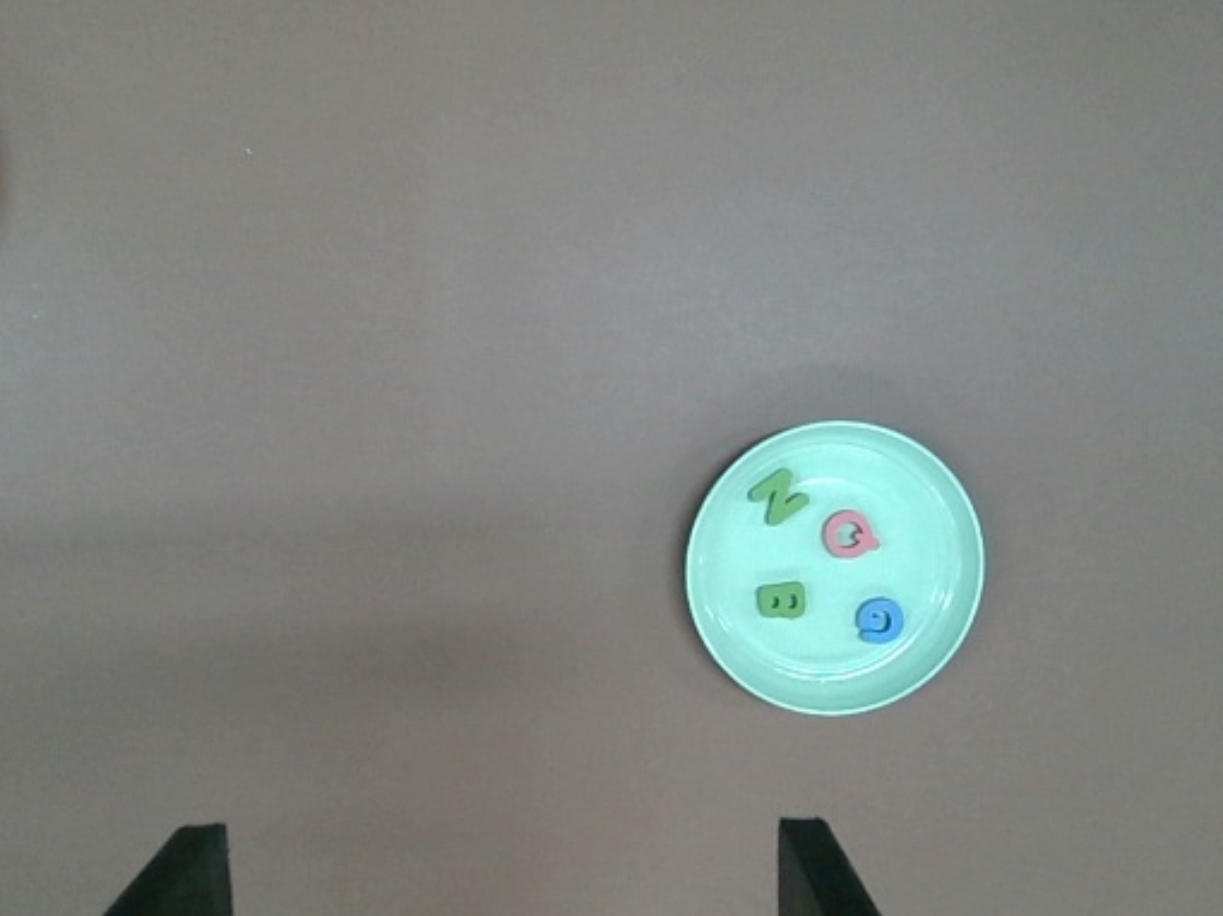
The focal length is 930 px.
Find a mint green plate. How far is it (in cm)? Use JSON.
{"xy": [834, 544], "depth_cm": 63.3}
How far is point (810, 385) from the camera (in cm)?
62.7
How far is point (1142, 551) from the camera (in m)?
0.634
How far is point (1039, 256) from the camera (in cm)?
61.4
